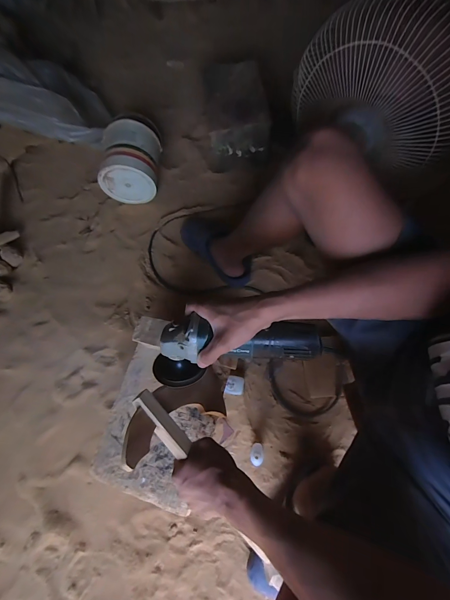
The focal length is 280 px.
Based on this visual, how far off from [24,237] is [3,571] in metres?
0.86

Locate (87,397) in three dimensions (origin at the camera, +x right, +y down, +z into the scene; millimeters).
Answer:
(-359, 255, 725)

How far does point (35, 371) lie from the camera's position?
0.76 metres

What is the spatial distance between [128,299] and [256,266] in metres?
0.40

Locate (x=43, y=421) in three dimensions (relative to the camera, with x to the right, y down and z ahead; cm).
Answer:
(-46.3, 30.9, 70.7)

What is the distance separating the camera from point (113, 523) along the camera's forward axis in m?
0.61

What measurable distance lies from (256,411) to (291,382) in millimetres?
114

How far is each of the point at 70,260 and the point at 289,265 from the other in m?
0.69

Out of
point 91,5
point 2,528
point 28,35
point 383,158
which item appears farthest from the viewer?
point 91,5

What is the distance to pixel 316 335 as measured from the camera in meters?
0.43

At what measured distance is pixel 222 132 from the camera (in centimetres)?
84.6

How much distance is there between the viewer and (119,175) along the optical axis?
33.11 inches

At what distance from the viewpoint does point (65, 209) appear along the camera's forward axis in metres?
0.96

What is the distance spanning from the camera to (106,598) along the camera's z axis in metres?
0.57

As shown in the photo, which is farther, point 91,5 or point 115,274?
point 91,5

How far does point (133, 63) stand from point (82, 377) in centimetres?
123.1

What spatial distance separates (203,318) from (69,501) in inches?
22.35

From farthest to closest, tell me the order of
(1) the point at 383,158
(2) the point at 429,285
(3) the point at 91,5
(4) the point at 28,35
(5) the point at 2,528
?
(3) the point at 91,5, (4) the point at 28,35, (5) the point at 2,528, (1) the point at 383,158, (2) the point at 429,285

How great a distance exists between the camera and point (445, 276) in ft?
1.05

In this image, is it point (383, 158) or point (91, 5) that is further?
point (91, 5)

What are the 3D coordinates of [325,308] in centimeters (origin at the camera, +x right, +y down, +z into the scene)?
(13.5, 1.2, 37.5)

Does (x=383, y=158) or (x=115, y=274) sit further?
(x=115, y=274)

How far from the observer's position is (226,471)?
38.7 centimetres
